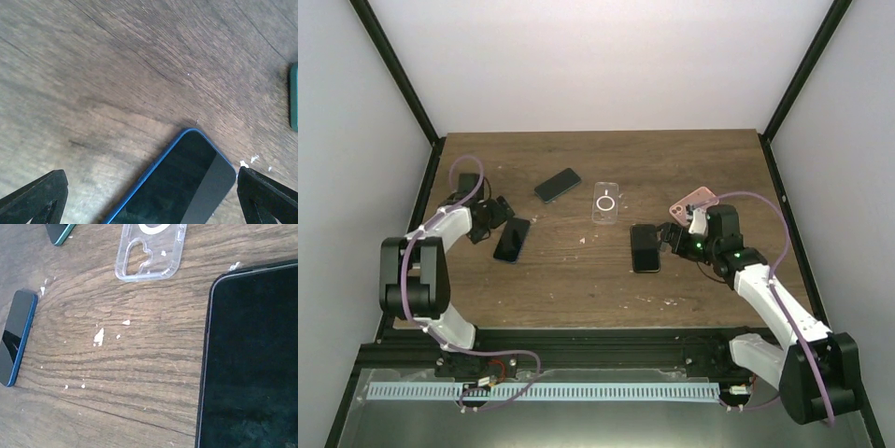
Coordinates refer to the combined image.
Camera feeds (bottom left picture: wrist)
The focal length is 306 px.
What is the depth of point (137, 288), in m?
0.31
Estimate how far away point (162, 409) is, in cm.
25.9
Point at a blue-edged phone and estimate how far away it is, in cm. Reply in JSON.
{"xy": [15, 336], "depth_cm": 46.5}
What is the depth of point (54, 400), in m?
0.38
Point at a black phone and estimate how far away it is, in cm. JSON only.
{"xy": [263, 379], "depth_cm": 19.2}
